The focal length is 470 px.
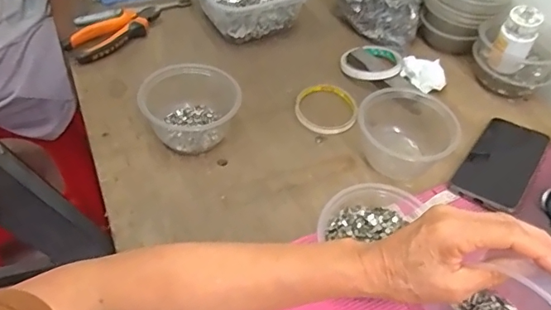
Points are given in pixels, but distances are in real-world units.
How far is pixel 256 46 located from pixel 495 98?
0.355 meters

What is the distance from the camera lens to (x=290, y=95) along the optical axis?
640 millimetres

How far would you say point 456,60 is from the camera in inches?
28.10

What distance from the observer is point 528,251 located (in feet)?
1.077

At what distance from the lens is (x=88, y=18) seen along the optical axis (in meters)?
0.699

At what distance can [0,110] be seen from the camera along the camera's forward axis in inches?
34.71

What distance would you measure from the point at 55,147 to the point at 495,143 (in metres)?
0.855

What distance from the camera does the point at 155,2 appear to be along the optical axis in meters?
0.748

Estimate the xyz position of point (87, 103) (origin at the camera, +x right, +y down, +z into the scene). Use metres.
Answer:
(-0.244, -0.067, 0.614)

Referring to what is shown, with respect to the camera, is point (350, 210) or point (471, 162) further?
point (471, 162)

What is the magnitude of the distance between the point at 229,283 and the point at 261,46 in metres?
0.451

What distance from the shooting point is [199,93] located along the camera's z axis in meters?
0.595

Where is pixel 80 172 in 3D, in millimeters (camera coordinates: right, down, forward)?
(-439, 40, 1069)

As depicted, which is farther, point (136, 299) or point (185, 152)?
point (185, 152)

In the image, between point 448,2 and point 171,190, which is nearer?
point 171,190

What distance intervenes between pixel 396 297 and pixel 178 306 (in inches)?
6.40

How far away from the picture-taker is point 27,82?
0.870m

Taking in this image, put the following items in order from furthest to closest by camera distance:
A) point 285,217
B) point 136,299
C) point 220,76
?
point 220,76
point 285,217
point 136,299

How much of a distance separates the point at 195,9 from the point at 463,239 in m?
0.587

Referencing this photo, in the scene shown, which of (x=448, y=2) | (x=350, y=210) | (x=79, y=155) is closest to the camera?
(x=350, y=210)

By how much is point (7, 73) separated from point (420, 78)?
0.707m

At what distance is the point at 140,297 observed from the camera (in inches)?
13.28

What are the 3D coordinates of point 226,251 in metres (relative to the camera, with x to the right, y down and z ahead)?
(-0.038, 0.074, 0.364)
